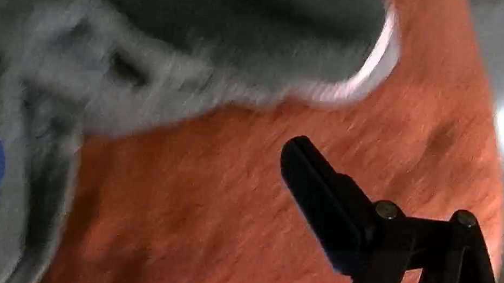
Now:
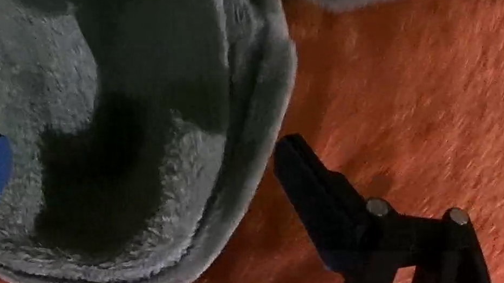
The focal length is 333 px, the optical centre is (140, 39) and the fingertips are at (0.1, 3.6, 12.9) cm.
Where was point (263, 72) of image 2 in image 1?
[51, 177]
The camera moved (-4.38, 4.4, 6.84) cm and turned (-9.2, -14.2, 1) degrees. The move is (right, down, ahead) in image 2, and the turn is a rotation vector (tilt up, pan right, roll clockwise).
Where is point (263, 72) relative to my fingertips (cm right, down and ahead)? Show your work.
Match in image 1: (51, 177)
Lens distortion: too large to triangulate
Depth by eye ≈ 11.3 cm
Right of the camera ≈ 4.4 cm
Down from the camera ≈ 1.2 cm
Offset = (right, down, depth) − fingertips = (4.4, 1.2, 11.3) − (0.1, 3.6, 12.9) = (4.3, -2.4, -1.6) cm
If I closed now, would that point be between the fingertips? no
